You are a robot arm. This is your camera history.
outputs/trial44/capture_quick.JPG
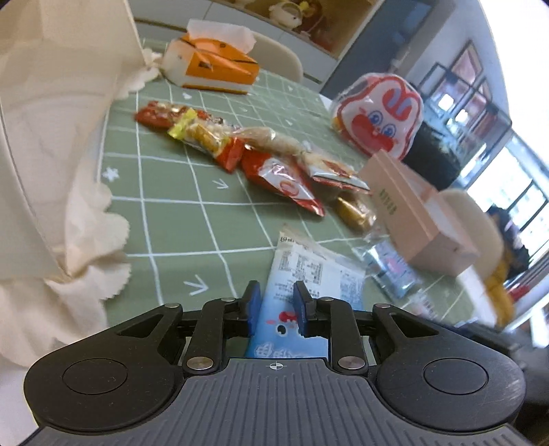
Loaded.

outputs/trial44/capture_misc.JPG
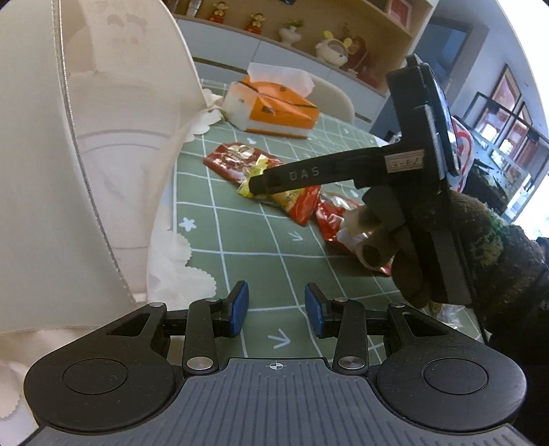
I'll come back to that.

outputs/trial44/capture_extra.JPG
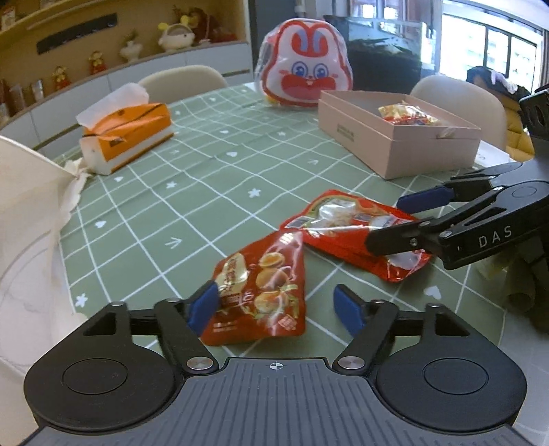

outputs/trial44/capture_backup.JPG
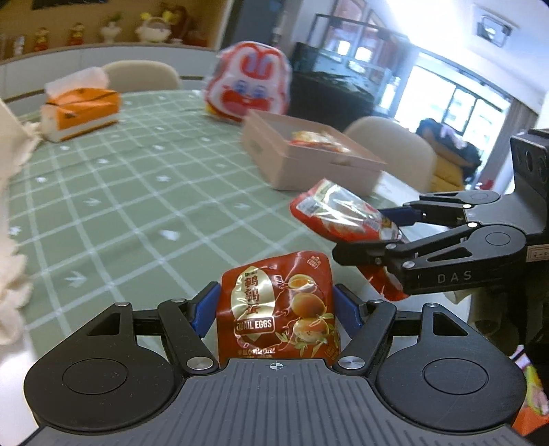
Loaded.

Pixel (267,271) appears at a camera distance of 144 mm.
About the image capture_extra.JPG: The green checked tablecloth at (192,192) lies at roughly 279 mm from the camera.
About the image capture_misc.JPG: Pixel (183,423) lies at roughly 39 mm from the camera.
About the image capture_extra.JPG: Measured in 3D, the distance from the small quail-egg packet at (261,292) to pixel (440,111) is 435 mm.
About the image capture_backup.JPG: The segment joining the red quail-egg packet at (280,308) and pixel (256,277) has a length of 23 mm.
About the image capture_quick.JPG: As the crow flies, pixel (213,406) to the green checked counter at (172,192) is 177 mm.
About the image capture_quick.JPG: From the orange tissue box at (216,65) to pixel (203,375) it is 419 mm.
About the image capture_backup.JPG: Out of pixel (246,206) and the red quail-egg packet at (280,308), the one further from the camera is pixel (246,206).
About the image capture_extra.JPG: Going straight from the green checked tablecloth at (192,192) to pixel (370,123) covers 227 mm.
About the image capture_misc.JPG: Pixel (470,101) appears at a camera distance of 1781 mm.
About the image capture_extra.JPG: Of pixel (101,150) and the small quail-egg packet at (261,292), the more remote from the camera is pixel (101,150).
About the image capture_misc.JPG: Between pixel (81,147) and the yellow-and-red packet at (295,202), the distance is 245 mm.
